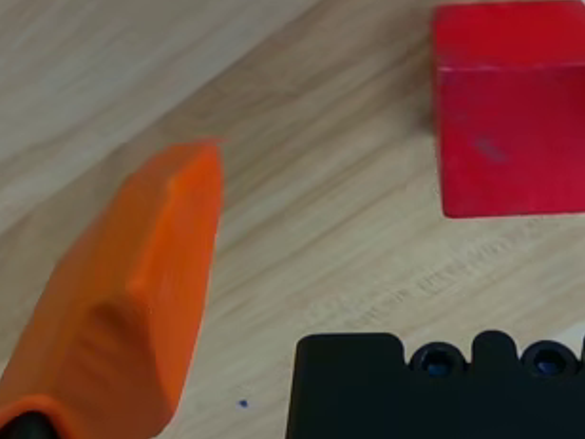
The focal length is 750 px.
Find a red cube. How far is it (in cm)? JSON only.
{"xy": [527, 107], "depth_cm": 16.6}
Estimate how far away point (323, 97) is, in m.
0.21
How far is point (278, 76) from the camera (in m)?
0.21
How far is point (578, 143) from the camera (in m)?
0.17
